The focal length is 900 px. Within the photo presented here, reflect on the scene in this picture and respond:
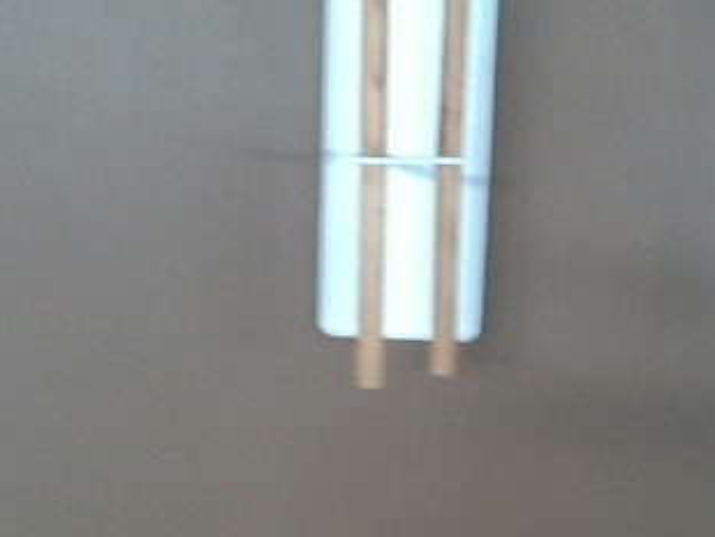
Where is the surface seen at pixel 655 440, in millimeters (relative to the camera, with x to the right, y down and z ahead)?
(206, 119, 602)

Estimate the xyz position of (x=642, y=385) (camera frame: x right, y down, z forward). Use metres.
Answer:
(0.194, 0.080, 0.598)

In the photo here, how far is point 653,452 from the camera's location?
603mm

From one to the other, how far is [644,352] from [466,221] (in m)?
0.152

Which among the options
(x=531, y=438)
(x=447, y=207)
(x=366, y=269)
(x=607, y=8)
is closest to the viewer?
(x=366, y=269)

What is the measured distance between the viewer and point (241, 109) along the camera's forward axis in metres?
0.592

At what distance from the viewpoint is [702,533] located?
1.996ft

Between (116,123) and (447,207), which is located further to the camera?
(116,123)

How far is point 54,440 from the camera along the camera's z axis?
631 millimetres

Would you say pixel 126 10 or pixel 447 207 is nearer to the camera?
pixel 447 207

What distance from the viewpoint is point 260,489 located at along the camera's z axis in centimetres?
62.6

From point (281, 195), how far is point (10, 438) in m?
0.256

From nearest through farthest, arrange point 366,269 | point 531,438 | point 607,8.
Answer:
1. point 366,269
2. point 607,8
3. point 531,438

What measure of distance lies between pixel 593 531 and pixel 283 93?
366 mm

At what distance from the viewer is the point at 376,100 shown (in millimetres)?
465

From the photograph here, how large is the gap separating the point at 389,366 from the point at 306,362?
57mm

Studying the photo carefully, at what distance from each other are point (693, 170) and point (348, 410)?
28.0cm

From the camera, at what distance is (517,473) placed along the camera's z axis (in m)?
0.612

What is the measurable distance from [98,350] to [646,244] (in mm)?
376

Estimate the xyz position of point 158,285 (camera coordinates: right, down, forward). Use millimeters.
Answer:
(-133, 12, 611)

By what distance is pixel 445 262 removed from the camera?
52.0 centimetres

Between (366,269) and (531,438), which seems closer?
(366,269)

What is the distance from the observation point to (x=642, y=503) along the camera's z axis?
60.9cm
